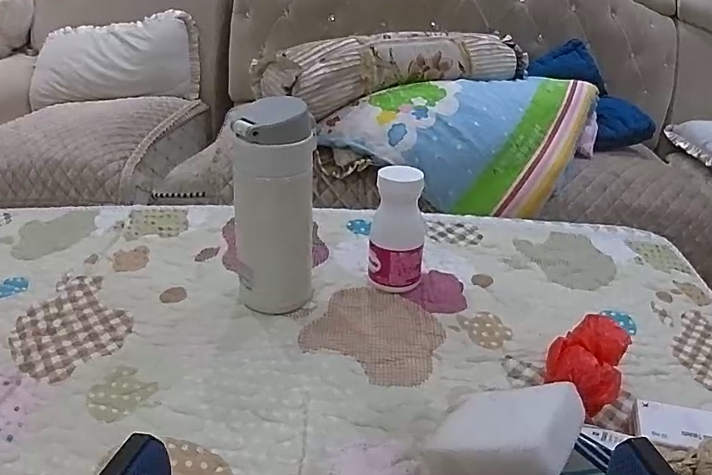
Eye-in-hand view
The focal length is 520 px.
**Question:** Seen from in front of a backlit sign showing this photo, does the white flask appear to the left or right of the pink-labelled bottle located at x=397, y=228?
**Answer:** Left.

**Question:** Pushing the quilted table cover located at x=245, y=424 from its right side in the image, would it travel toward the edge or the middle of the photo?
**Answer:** The edge.

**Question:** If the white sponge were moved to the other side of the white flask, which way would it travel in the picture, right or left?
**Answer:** Left.

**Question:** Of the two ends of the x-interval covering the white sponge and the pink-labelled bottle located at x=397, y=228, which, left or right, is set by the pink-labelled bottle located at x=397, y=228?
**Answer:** Left.

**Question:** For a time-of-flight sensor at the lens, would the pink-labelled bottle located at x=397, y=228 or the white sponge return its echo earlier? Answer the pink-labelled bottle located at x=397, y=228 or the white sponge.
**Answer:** The white sponge.

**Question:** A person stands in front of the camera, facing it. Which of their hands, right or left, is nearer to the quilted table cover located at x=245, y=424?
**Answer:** Right.

